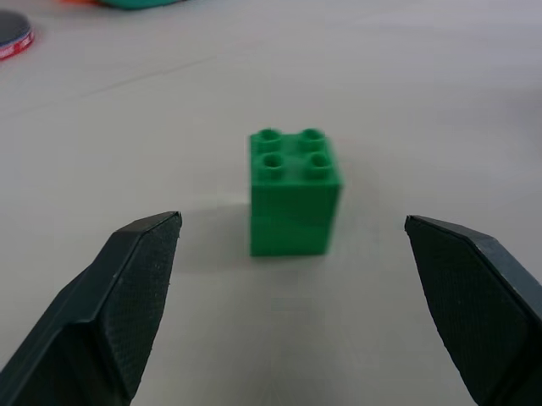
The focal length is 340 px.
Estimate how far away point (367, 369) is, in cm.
9.8
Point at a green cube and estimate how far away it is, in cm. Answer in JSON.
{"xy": [295, 193], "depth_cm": 11.6}
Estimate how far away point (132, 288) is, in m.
0.066
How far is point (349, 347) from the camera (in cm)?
10.5
